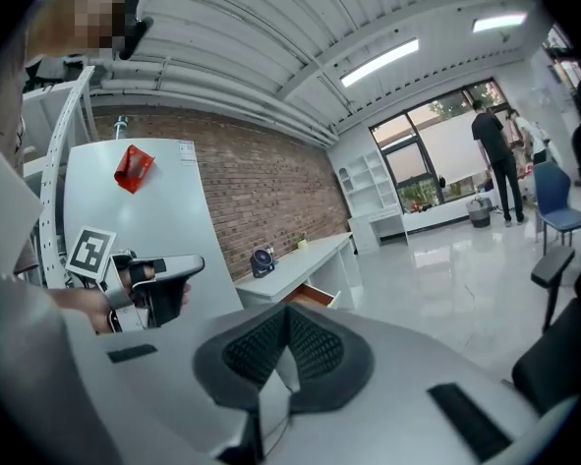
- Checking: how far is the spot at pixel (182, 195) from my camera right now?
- around 0.46 m
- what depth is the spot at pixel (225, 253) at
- around 1.14 m
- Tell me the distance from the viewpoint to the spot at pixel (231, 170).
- around 1.34 m
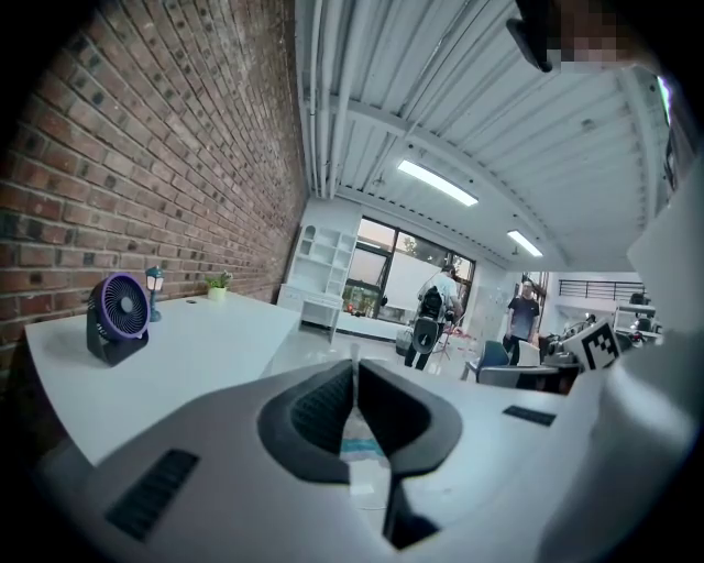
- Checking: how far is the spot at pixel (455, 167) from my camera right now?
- around 1.74 m
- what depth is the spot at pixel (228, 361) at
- around 0.39 m
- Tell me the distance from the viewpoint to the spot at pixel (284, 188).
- around 1.64 m
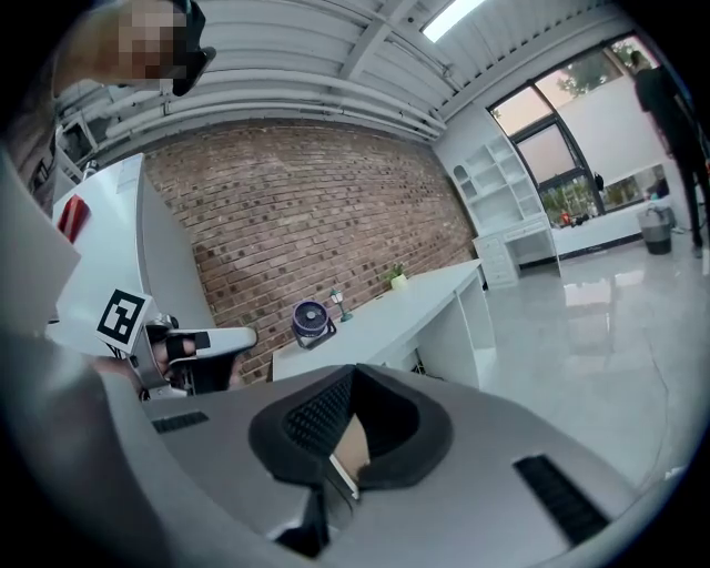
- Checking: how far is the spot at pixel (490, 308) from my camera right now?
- around 1.52 m
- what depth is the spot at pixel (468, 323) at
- around 1.05 m
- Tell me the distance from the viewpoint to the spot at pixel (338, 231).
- around 1.13 m
